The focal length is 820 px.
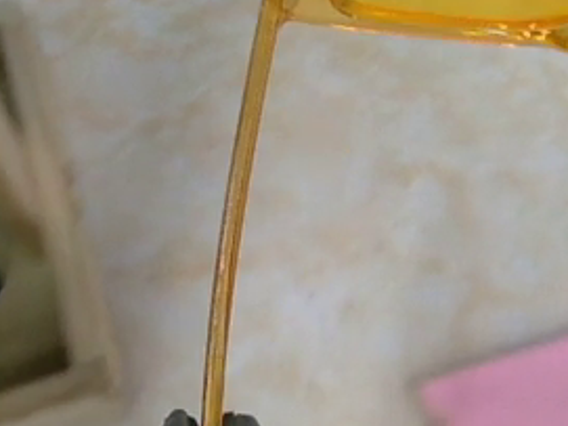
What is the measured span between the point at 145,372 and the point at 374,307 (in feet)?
0.418

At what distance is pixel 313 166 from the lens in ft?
1.582

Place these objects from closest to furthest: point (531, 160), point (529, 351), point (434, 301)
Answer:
1. point (529, 351)
2. point (434, 301)
3. point (531, 160)

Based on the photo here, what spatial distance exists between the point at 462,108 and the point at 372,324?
5.72 inches

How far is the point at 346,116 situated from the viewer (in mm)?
497

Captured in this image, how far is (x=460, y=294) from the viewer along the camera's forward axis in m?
0.447

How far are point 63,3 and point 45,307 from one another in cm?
20.9

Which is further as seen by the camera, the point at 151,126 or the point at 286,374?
the point at 151,126

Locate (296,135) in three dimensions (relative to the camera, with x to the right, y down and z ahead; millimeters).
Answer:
(7, -44, 491)

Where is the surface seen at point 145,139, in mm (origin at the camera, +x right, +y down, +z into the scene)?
(-82, -42, 490)

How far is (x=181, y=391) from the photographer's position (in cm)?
42.3

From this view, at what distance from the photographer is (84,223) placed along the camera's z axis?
0.466 m

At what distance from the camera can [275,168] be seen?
0.482 meters

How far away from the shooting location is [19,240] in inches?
17.61

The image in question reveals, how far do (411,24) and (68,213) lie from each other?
0.289 m

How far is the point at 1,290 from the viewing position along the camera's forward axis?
0.437 meters

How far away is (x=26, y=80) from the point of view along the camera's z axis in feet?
1.469

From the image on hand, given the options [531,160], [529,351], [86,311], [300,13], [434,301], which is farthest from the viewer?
[531,160]

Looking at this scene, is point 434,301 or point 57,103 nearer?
point 434,301

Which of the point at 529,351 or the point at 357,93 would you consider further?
the point at 357,93

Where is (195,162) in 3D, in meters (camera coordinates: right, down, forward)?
(-0.052, -0.028, 0.483)

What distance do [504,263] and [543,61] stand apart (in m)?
0.135

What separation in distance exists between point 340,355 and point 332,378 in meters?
0.013
